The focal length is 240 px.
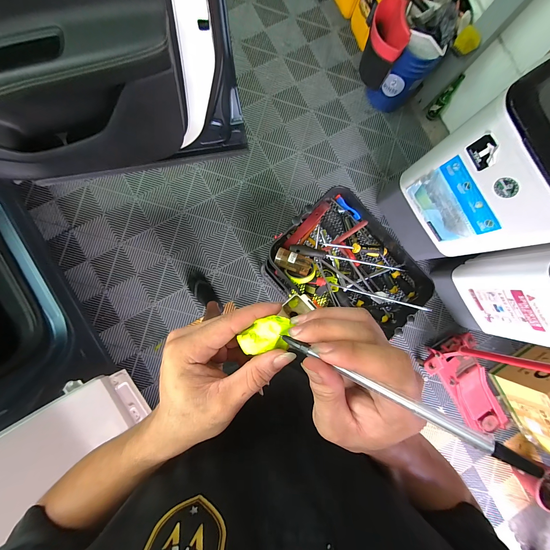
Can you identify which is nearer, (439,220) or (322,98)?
(439,220)

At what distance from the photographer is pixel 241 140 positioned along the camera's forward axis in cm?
105.2

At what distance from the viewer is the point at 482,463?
150.4 cm

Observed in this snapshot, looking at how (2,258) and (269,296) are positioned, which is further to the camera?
(269,296)

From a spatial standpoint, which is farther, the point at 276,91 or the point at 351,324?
the point at 276,91

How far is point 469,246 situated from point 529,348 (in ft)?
3.113

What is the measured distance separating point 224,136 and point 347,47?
1157 millimetres

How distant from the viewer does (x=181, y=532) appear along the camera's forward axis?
0.166 metres

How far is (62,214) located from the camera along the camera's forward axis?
1342mm

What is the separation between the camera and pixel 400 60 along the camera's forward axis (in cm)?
117.1

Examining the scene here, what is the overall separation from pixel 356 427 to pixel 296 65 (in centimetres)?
191.4

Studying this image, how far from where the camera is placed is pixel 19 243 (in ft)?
3.089

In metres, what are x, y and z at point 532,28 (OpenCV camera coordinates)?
(1.097, -1.049, 1.011)

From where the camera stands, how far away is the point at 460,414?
140.9 cm

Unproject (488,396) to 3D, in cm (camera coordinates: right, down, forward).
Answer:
(125.3, 71.5, 139.7)

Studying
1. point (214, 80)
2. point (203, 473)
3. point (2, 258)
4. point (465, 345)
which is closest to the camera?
point (203, 473)

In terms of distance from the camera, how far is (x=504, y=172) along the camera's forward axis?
0.743 m

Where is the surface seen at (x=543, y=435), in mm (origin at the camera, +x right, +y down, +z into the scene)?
(1469, 878, 1301)

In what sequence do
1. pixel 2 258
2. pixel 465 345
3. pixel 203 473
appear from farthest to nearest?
pixel 465 345
pixel 2 258
pixel 203 473

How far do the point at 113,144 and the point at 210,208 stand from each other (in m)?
0.658

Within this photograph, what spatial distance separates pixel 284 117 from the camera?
4.772 feet

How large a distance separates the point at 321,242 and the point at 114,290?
49.25 inches

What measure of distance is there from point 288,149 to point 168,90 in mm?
947
